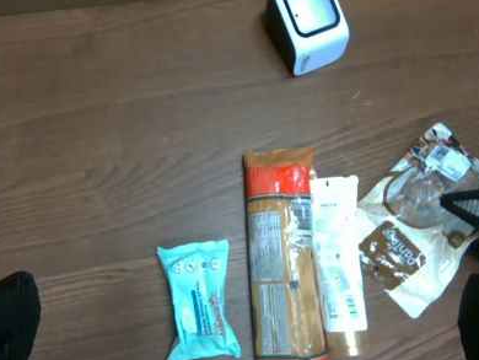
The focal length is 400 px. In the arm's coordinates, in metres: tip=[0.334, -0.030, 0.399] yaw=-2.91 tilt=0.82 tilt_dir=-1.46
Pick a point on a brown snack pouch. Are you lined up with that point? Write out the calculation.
Brown snack pouch: at (284, 288)
Where the gripper would land if lowered vertically: (197, 301)
Error right in the image ~ 0.097 m
Error up in the image ~ 0.015 m
Image right, in the arm's axes = (cos(yaw), sin(yaw)) = (cos(-2.91), sin(-2.91)) = (-0.973, -0.230)
Image up, in the arm's axes = (-sin(yaw), cos(yaw)) = (0.230, -0.973)
Move = error right * image right + error up * image up = 0.097 * (-0.973, -0.230) + 0.015 * (0.230, -0.973) = (-0.091, -0.037) m
Goal = tip + move = (0.334, -0.030) + (-0.091, -0.037) = (0.243, -0.067) m
Distance to move = sqrt((-0.091)**2 + (-0.037)**2) = 0.098 m
Lined up (within 0.02 m)? 0.098 >= 0.02, so no
